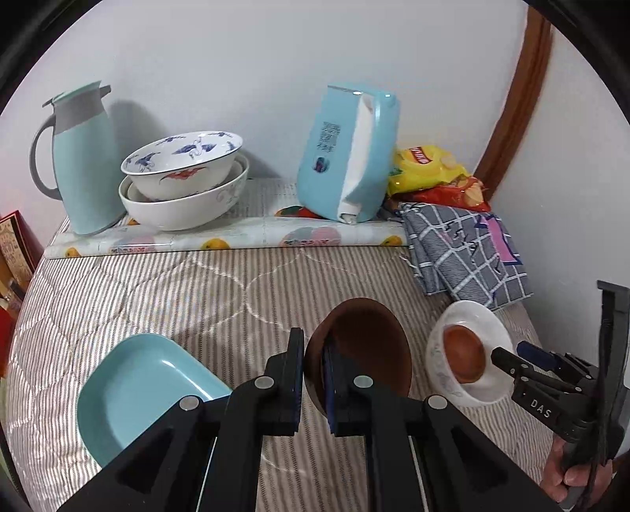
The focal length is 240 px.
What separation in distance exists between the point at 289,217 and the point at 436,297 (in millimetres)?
250

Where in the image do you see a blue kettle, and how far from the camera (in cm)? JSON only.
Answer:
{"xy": [346, 158], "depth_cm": 28.6}

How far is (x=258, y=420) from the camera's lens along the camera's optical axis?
6.1 cm

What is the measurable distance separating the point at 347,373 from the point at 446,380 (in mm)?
162

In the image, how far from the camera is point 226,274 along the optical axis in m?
0.279

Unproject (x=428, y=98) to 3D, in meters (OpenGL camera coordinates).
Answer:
(0.236, 0.354, -0.350)

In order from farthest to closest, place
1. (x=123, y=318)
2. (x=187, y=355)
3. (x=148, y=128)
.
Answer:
(x=148, y=128) > (x=123, y=318) > (x=187, y=355)

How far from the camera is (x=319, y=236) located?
12.31 inches

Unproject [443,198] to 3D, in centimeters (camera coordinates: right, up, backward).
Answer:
(24.5, 13.9, -38.3)

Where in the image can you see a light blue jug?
(78, 158)

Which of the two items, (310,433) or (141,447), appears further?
(310,433)

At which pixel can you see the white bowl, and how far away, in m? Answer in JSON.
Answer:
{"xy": [488, 323], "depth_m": 0.233}

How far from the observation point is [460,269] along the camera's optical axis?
26.7 cm

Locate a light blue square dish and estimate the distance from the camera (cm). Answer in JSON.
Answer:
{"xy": [137, 390], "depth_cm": 15.9}

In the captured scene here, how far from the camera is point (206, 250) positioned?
294 mm

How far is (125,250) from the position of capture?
256mm

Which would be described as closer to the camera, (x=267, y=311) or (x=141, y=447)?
(x=141, y=447)

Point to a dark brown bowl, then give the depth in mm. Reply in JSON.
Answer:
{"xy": [366, 347], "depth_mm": 130}

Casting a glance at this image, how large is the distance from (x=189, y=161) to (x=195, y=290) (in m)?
0.234

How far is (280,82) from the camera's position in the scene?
0.304m

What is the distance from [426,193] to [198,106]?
43.5 cm

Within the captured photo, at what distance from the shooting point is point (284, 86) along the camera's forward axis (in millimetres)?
311
